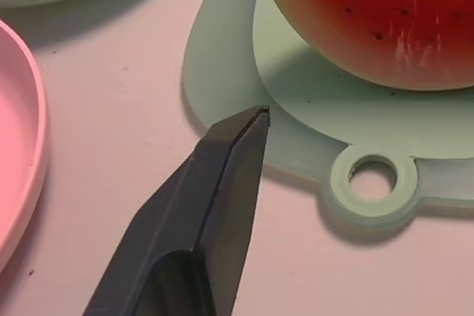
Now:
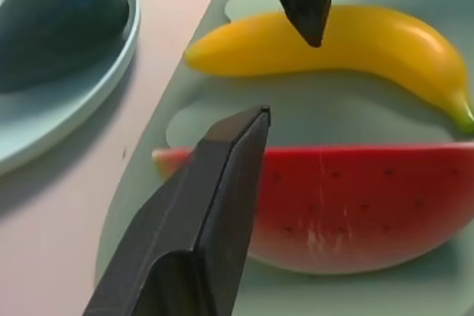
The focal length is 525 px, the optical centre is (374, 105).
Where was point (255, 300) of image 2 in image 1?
[338, 111]
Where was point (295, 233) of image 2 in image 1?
[384, 41]
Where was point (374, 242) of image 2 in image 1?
[463, 53]
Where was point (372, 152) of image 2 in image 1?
out of view
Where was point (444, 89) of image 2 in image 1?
out of view
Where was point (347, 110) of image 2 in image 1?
out of view
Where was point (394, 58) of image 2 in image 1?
out of view
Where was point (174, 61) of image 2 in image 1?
out of view
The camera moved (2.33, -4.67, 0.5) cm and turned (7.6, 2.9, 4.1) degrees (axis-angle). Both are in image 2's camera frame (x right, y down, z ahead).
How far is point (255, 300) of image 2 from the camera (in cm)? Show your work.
In image 1: (338, 111)
Lens distortion: small
With the camera's turn undone = (338, 111) rotated by (-7.6, -2.9, -4.1) degrees = (314, 185)
Disparity in y = 185 - 300 = -115 px
Pixels from centre = 185 - 105 = 80 px
Depth = (focal length * move down - pixels from centre * move ahead) / disparity = (525 * (-4.67) - 80 * 0.5) / (-115) = (-2451.75 - 40) / (-115) = -2491.75 / (-115) = 21.7 cm
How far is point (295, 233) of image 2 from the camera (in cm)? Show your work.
In image 1: (384, 41)
Lens distortion: small
With the camera's turn undone = (384, 41) rotated by (-7.6, -2.9, -4.1) degrees = (355, 111)
Disparity in y = 111 - 233 = -122 px
Pixels from centre = 111 - 105 = 6 px
Depth = (focal length * move down - pixels from centre * move ahead) / disparity = (525 * (-4.67) - 6 * 0.5) / (-122) = (-2451.75 - 3) / (-122) = -2454.75 / (-122) = 20.1 cm
